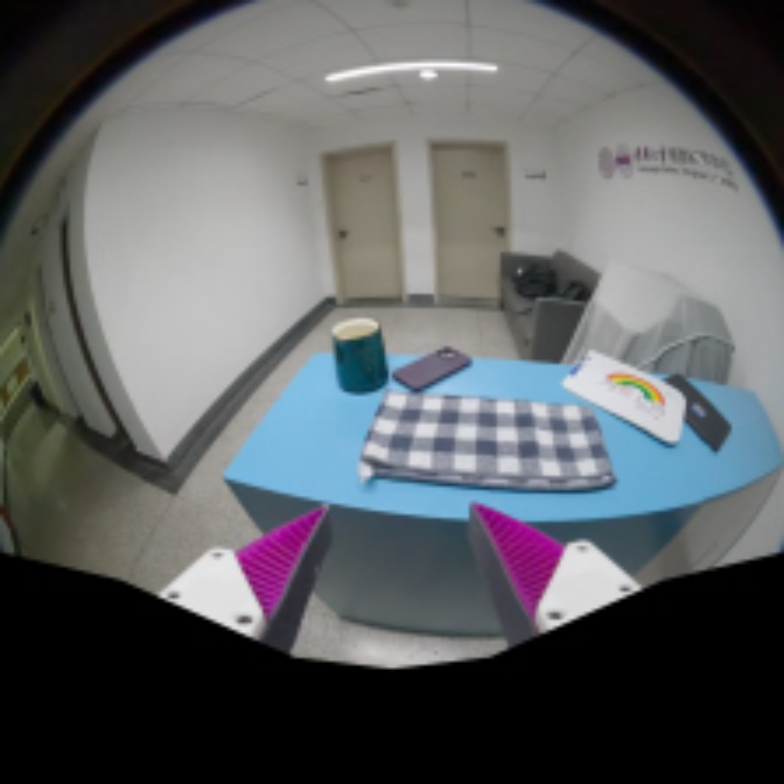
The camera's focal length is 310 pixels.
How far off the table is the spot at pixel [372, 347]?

Roughly 8.8 centimeters

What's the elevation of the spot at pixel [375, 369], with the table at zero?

Roughly 4.6 centimeters

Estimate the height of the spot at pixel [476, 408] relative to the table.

Roughly 1.6 centimeters

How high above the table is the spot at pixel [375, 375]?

Roughly 3.5 centimeters

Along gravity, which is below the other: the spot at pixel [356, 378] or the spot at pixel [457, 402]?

The spot at pixel [457, 402]

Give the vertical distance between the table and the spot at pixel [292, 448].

Roughly 0.0 centimeters

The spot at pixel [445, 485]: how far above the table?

Roughly 0.0 centimeters

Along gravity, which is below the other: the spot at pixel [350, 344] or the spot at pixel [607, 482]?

The spot at pixel [607, 482]

